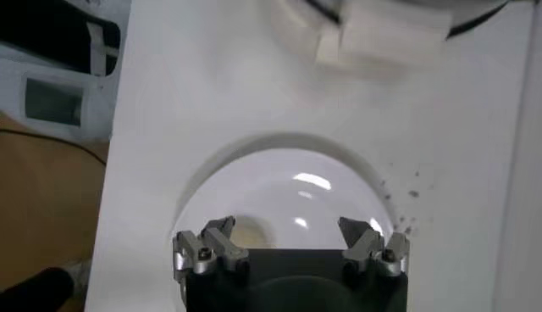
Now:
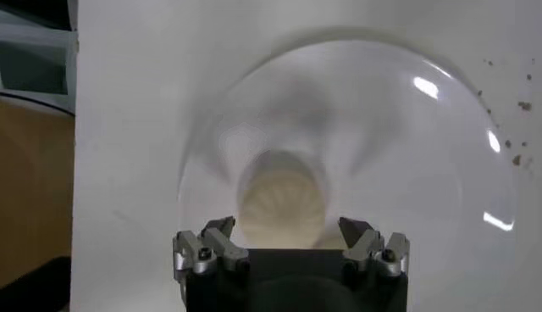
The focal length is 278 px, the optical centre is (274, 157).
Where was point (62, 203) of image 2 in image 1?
[61, 218]
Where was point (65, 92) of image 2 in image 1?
[78, 123]
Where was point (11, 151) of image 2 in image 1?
[21, 168]
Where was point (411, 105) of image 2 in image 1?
[333, 191]
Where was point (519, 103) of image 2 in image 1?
[410, 192]
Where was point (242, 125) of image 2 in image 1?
[218, 197]
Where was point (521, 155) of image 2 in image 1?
[411, 226]
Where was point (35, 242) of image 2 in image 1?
[32, 252]
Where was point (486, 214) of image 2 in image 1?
hidden
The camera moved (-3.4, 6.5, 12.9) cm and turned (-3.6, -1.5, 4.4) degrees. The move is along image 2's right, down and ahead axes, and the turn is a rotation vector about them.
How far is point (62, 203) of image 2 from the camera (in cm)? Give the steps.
Match in image 1: (61, 218)
Lens distortion: small
Without the rotation = (61, 218) rotated by (3.6, 1.5, -4.4) degrees = (79, 214)
Disparity in x = 79 - 62 = 17 px
Pixels from centre = 79 - 274 = -195 px
Depth = (focal length * move right - pixels from centre * move ahead) / disparity = (278 * (-3.4) - (-195) * 12.9) / 17 = (-945.2 - (-2515.5)) / 17 = 1570.3 / 17 = 92.4 cm
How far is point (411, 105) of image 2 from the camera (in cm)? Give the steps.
Match in image 1: (333, 191)
Lens distortion: small
Without the rotation = (333, 191) rotated by (3.6, 1.5, -4.4) degrees = (342, 169)
Disparity in x = 342 - 411 = -69 px
Pixels from centre = 342 - 274 = 68 px
Depth = (focal length * move right - pixels from centre * move ahead) / disparity = (278 * (-3.4) - 68 * 12.9) / (-69) = (-945.2 - 877.2) / (-69) = -1822.4 / (-69) = 26.4 cm
